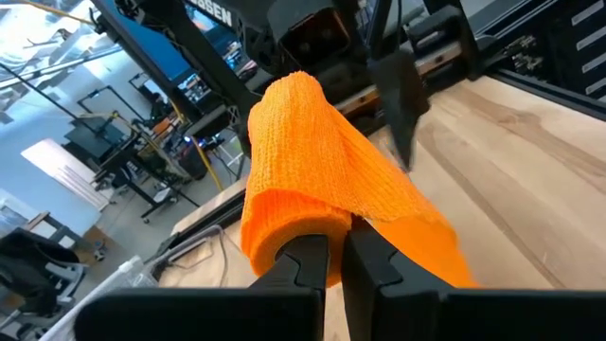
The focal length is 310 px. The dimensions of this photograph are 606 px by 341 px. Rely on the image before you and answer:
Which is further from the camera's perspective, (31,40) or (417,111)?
(31,40)

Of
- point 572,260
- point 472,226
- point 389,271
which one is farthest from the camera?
point 472,226

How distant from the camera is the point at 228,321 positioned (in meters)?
0.035

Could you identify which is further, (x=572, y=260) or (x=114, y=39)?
(x=114, y=39)

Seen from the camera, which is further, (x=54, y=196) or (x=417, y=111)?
(x=54, y=196)

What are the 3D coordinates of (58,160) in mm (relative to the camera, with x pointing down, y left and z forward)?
(-177, 3394, 4165)

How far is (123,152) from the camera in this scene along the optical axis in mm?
3559

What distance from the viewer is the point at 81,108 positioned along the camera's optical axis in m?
4.100

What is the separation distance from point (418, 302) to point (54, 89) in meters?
5.295

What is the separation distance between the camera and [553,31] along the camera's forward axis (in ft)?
1.544

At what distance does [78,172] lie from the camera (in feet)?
14.147

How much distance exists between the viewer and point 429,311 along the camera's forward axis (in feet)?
0.135

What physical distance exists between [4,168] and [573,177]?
5.222 metres

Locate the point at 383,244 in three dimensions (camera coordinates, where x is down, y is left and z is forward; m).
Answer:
(0.018, -0.019, 0.076)

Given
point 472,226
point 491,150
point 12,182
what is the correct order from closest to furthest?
point 472,226
point 491,150
point 12,182

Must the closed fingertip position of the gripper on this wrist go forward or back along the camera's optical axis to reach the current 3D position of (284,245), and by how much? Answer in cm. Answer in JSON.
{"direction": "back", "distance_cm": 2.2}

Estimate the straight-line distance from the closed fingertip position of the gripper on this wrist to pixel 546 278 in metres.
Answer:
0.220

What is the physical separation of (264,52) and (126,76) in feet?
16.486

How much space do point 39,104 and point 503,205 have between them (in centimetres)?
547.5

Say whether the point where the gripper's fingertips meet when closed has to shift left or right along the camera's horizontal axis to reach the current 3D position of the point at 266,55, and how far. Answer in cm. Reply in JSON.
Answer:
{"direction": "left", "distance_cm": 5.1}

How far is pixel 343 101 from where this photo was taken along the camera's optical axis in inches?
9.69

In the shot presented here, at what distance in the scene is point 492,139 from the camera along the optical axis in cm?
36.4

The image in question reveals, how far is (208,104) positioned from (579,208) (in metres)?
0.965

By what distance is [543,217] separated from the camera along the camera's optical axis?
0.866 feet

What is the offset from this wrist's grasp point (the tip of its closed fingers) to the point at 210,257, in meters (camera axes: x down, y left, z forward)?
(0.140, 0.191, 0.473)

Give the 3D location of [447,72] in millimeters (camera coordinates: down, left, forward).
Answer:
(-169, -237, 510)

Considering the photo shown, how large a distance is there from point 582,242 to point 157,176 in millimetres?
4323
